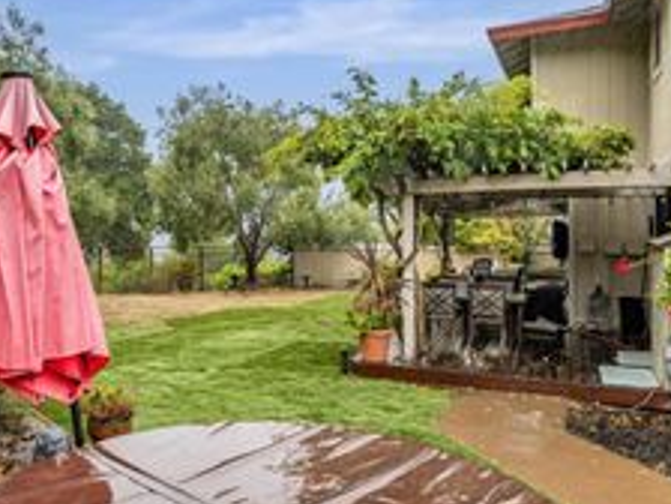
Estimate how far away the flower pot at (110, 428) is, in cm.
511.5
